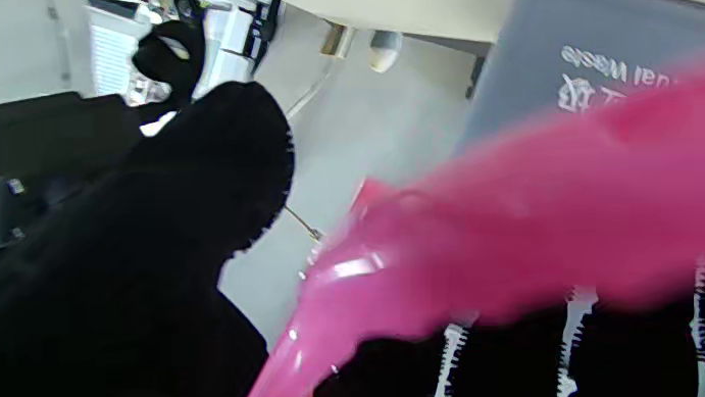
- distance the grey bin wall at [627, 52] to the spot at pixel [154, 271] (centimetres): 33.7
- the grey bin wall at [627, 52] depth value (centimetres): 32.7
- viewer distance to the spot at pixel [154, 271] (centimetres): 7.3
- which farther the spot at pixel [46, 57] vs the spot at pixel [303, 138]: spot at pixel [303, 138]
- farther target (the spot at pixel [1, 229], the spot at pixel [307, 135]): spot at pixel [307, 135]
- distance the spot at pixel [307, 135] to the spot at pixel [303, 138] (centimetres): 1.1
